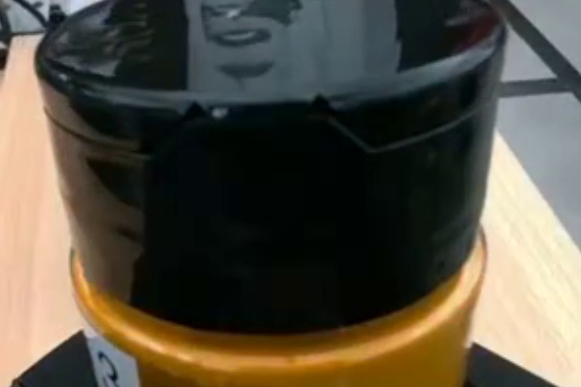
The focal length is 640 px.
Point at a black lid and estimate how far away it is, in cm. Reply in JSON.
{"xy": [272, 94], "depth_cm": 5.0}
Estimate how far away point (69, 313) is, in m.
0.19
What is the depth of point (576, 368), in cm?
17.1
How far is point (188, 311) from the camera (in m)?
0.06
